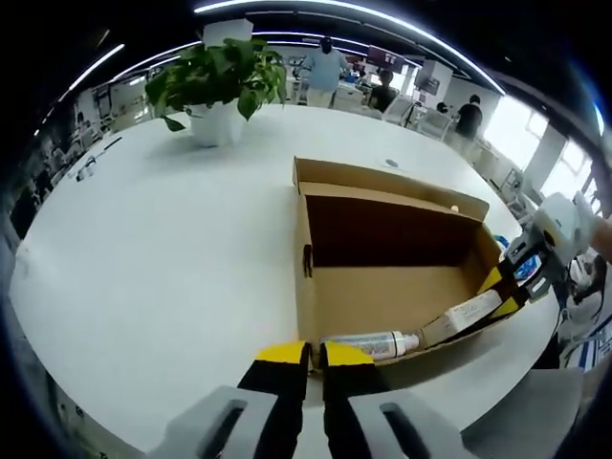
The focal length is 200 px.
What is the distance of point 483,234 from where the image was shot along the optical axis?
238 mm

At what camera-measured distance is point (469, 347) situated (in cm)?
20.1

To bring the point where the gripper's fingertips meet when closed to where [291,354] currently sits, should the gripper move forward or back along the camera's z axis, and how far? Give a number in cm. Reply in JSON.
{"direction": "back", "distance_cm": 3.3}

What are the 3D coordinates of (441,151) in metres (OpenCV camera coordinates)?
(0.626, -0.487, 0.775)

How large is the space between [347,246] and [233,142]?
1.410 feet

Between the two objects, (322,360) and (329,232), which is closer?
(322,360)

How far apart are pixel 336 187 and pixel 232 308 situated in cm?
23.8

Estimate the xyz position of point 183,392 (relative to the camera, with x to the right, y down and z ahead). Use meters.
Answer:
(-0.133, 0.144, 0.130)

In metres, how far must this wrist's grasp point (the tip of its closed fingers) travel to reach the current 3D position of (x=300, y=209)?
0.100

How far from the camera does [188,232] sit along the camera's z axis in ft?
0.825

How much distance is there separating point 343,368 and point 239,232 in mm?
235

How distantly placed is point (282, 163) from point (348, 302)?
0.325m

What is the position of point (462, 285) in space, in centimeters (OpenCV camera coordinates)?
(24.3, 6.0, 26.6)

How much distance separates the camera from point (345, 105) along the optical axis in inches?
90.48

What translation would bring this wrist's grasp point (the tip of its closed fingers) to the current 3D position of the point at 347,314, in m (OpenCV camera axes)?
(0.037, 0.019, 0.081)

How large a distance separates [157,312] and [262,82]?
0.495 meters

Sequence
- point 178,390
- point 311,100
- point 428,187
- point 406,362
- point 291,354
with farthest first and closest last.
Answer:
1. point 311,100
2. point 428,187
3. point 406,362
4. point 178,390
5. point 291,354

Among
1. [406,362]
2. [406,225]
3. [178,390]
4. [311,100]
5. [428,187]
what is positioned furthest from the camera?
[311,100]

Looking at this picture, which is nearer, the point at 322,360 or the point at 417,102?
the point at 322,360

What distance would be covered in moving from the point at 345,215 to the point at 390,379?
185 mm

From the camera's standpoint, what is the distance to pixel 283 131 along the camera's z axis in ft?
1.732

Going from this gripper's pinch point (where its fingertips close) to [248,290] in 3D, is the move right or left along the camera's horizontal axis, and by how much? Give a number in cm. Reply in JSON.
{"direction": "left", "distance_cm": 7.4}

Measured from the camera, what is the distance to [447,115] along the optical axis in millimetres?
2008

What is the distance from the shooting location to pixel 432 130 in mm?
2309

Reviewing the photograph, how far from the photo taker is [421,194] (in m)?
0.365

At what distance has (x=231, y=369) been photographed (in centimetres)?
16.0

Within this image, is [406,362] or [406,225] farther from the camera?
[406,225]
